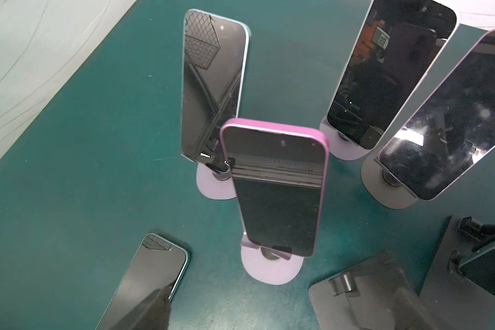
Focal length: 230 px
fingertips—the lilac stand at pixel <273, 272> distance, in cm?
Answer:
20.7
does the pink-edged phone at pixel <277, 156> fall within 10 cm of gripper tips
(Y/N)
Answer:
Y.
